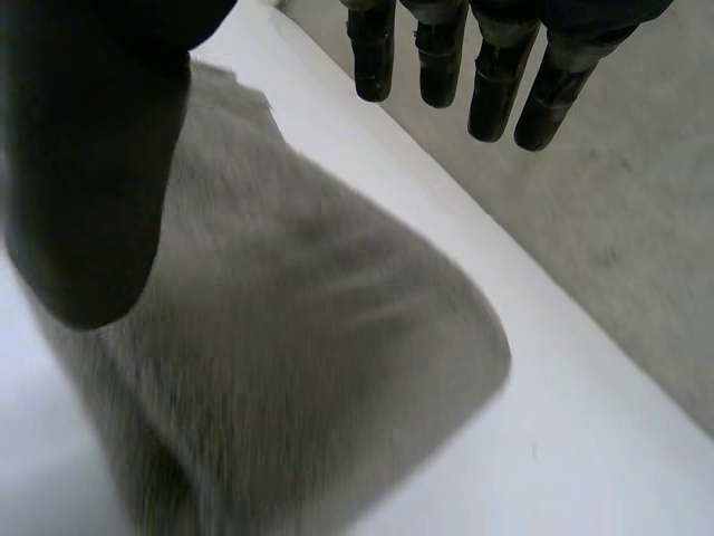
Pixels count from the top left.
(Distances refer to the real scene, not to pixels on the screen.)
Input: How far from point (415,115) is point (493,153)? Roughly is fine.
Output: around 15 cm
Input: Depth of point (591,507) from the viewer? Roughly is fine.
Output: around 36 cm
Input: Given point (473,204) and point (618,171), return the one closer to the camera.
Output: point (618,171)
